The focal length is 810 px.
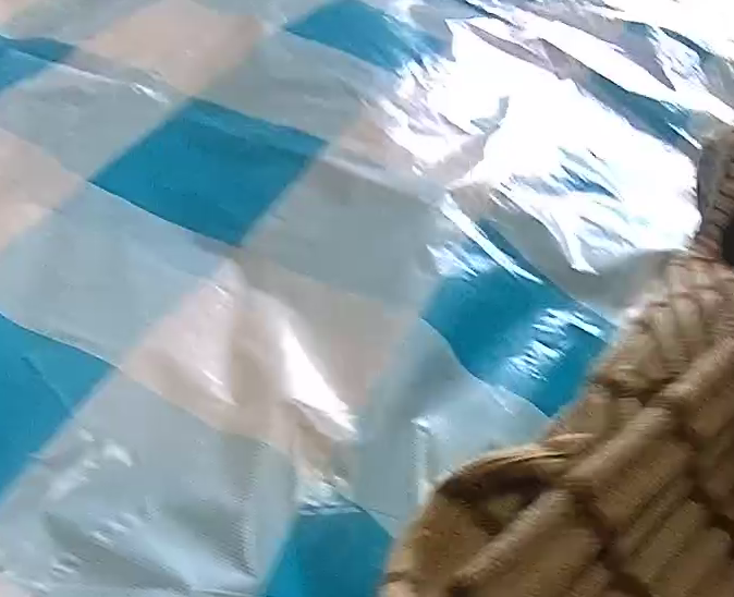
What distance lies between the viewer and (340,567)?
6.09 inches

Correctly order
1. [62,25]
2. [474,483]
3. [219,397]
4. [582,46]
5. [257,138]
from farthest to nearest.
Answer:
[582,46] > [62,25] > [257,138] > [219,397] > [474,483]

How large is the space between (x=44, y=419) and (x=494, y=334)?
122mm

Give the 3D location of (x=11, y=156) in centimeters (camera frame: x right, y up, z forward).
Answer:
(-11.0, 4.7, 23.0)

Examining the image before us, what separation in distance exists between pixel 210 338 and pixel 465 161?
0.405ft

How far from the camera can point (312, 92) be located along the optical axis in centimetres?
28.4

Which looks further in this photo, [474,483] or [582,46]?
[582,46]

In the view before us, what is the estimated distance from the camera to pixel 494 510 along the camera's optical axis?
0.141 metres

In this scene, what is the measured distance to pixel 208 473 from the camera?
164 mm

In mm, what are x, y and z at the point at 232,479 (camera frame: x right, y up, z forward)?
(-29, -36, 164)

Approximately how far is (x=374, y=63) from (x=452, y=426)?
170 mm

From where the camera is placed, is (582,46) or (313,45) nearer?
(313,45)

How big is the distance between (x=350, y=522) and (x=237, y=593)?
30 millimetres

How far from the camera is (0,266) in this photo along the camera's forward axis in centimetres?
19.6

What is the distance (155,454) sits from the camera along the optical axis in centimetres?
16.4

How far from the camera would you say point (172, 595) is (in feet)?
0.459

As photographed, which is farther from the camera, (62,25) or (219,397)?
(62,25)

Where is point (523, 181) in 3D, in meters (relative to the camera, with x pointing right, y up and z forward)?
(0.054, 0.042, 0.284)

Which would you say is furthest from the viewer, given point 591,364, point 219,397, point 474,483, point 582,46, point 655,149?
point 582,46

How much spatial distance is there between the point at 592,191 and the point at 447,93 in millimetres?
69

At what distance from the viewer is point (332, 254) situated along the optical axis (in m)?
0.228

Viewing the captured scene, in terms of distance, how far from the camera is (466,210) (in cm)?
25.9

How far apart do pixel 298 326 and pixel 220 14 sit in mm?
169
